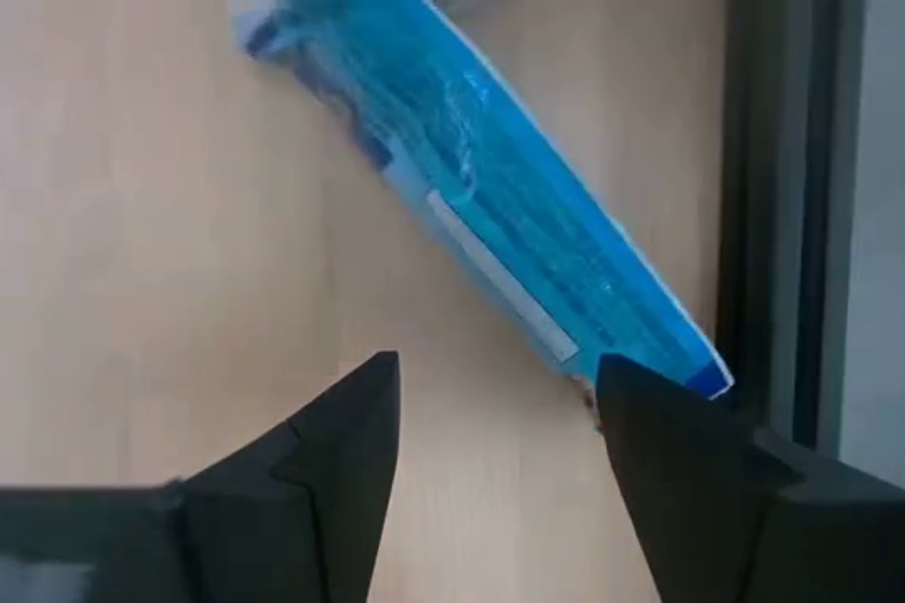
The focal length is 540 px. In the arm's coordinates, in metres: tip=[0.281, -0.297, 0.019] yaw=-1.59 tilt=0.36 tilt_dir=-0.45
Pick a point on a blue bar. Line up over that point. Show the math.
Blue bar: at (480, 200)
Where the gripper would land: (470, 369)
Gap right in the image ~ -0.004 m
Gap up in the image ~ 0.038 m
Image right, in the arm's axes = (cos(yaw), sin(yaw)) = (cos(-1.59), sin(-1.59)) = (-0.019, -1.000)
Image up, in the arm's axes = (-sin(yaw), cos(yaw)) = (1.000, -0.019)
Move = gap right * image right + gap up * image up = -0.004 * (-0.019, -1.000) + 0.038 * (1.000, -0.019) = (0.038, 0.003) m
New position = tip + move = (0.281, -0.297) + (0.038, 0.003) = (0.319, -0.294) m
Distance to move = sqrt(0.038**2 + 0.003**2) = 0.038 m
Already lined up (within 0.02 m)? 0.038 >= 0.02, so no
